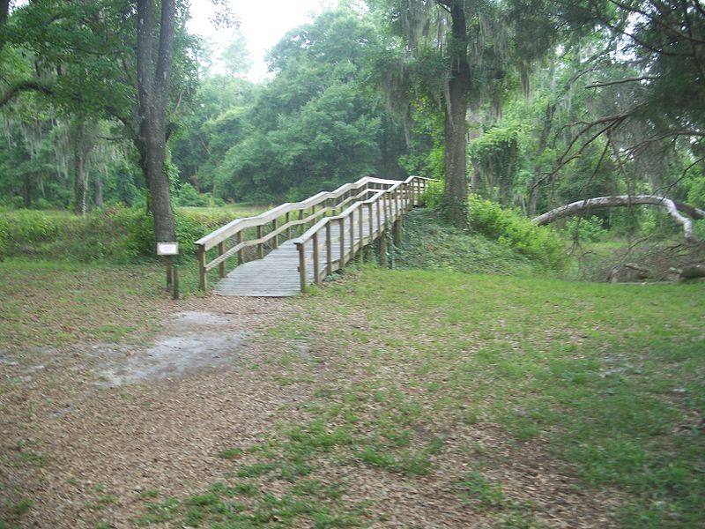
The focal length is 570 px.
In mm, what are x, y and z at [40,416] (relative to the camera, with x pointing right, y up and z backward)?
(-2736, -1331, -5031)

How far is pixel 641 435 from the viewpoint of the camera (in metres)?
4.35

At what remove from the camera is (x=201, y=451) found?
4480 millimetres

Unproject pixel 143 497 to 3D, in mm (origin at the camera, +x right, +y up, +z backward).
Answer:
(-1390, -1548, -3814)

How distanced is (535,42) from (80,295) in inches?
324

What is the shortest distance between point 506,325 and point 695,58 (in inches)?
158

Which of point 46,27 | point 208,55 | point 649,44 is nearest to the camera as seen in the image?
point 649,44

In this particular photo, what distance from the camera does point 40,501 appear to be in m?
3.72

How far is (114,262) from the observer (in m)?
14.1

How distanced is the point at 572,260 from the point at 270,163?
63.6ft

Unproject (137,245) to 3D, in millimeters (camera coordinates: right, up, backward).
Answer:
(-5311, 469, -14219)

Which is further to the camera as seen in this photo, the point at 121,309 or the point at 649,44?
the point at 121,309

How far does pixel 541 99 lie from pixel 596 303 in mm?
19722

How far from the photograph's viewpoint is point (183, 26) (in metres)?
15.8

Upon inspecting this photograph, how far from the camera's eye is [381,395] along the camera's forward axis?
5484 mm

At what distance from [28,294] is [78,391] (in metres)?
5.29

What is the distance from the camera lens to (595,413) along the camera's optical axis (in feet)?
15.6

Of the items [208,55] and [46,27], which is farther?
[208,55]

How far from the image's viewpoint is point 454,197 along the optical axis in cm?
1797

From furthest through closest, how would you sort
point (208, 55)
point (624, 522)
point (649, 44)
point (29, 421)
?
1. point (208, 55)
2. point (649, 44)
3. point (29, 421)
4. point (624, 522)

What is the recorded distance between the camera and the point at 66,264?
13781 mm

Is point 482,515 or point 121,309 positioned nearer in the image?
point 482,515

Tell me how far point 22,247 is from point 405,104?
11.8 meters
